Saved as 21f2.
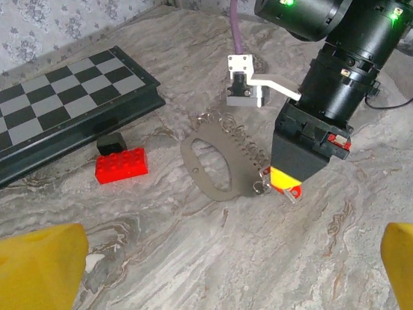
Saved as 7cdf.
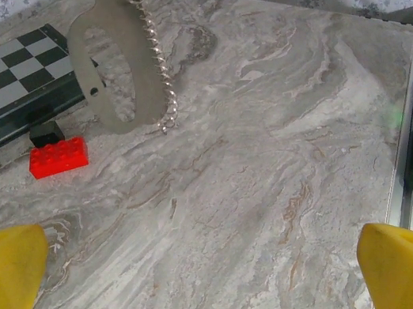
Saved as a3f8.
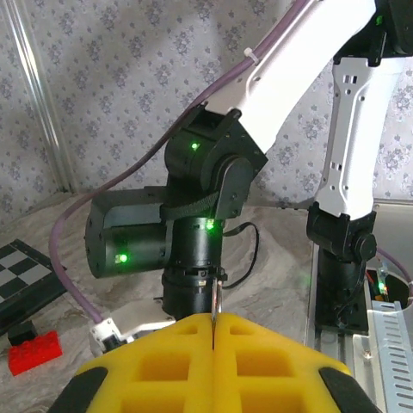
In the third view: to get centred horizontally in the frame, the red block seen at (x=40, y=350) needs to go right.
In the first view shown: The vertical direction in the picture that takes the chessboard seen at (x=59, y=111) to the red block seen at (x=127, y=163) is down.
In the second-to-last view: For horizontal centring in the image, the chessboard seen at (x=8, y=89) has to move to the right.
